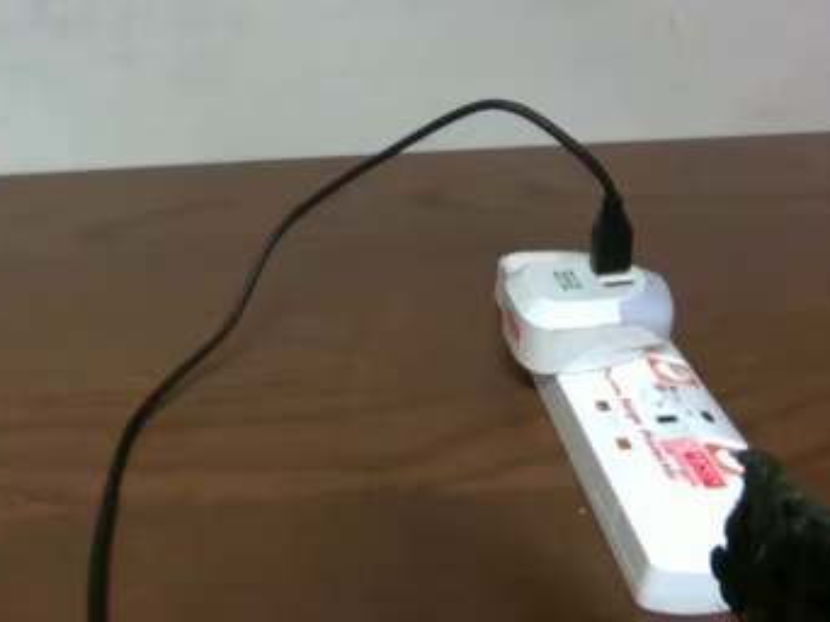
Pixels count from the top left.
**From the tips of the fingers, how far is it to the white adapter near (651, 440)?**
25.0 cm.

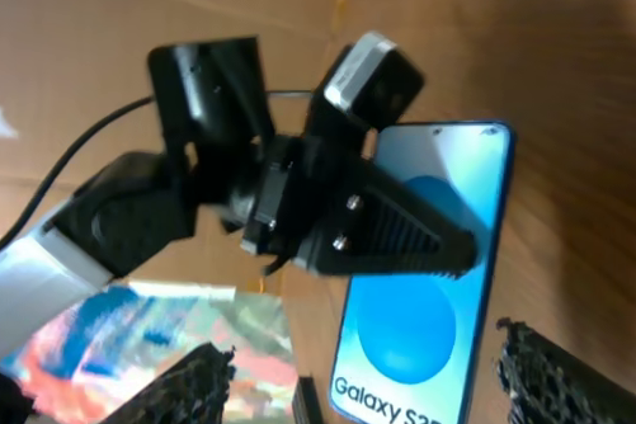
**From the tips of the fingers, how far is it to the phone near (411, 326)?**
11.6 cm.

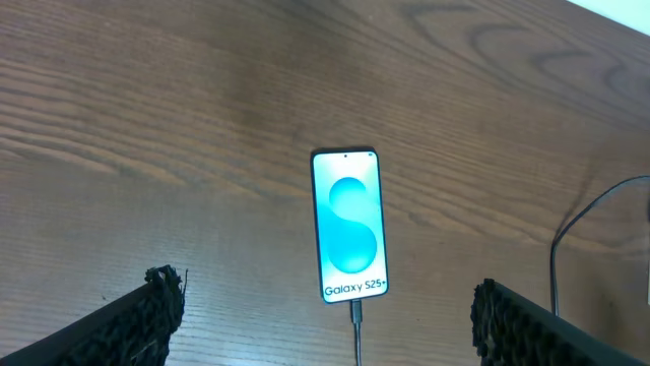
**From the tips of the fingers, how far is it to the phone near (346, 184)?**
26.3 cm.

